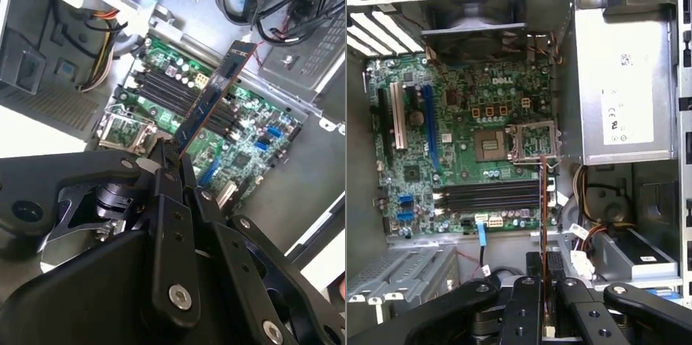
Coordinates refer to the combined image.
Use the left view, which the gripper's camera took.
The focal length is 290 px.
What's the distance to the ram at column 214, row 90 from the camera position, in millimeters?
Maybe 150 mm.
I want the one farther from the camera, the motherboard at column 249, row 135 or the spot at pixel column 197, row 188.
Looks like the motherboard at column 249, row 135.
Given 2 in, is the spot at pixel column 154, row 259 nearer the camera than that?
No
